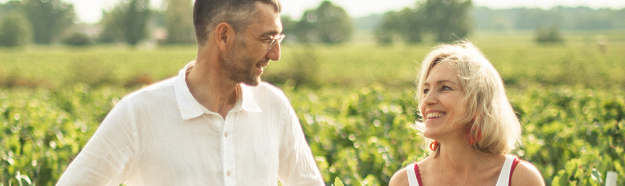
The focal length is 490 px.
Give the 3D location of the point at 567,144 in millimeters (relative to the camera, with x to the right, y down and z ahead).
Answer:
(2423, 484, 4828)

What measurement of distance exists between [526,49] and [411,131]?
56.0 meters

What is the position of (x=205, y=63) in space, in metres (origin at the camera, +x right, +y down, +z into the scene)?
(-0.39, -0.11, 1.80)

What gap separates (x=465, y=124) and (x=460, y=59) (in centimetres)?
26

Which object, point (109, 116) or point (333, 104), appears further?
point (333, 104)

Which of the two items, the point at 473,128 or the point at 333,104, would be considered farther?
the point at 333,104

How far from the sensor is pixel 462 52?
1.99 m

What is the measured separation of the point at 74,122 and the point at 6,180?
122 inches

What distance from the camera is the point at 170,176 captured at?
5.49 feet

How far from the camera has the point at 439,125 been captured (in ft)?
6.35

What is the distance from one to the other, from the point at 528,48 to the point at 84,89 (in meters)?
54.5

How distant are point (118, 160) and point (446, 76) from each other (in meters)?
1.25

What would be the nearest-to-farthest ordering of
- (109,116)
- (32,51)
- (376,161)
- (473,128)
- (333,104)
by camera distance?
(109,116), (473,128), (376,161), (333,104), (32,51)

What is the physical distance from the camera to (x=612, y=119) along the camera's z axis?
6.13 meters

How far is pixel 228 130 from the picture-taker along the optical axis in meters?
1.77

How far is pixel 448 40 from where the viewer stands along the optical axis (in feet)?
249

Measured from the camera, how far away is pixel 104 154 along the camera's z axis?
1.61 metres

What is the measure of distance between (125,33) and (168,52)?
21.4m

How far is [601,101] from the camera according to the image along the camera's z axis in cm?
770

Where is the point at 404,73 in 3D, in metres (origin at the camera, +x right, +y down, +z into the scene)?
(7.01, -1.51, 38.05)

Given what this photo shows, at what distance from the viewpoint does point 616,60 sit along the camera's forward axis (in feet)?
143

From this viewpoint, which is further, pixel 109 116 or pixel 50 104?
pixel 50 104

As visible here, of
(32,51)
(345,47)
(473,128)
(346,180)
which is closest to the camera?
(473,128)
